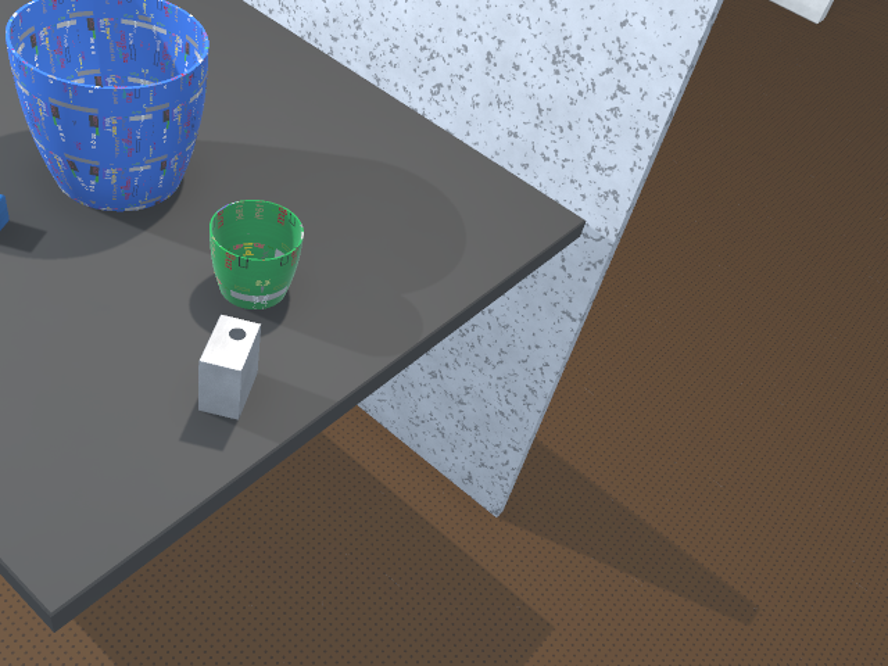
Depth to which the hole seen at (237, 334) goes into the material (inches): 0.5 in
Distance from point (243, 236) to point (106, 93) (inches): 7.6 in
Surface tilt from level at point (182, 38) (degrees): 87°
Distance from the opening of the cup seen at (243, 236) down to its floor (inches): 3.1 in
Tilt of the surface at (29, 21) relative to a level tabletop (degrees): 89°
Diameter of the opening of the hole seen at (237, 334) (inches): 0.6 in
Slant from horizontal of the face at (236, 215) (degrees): 87°
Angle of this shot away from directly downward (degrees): 45°
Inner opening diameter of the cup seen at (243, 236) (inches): 3.5 in
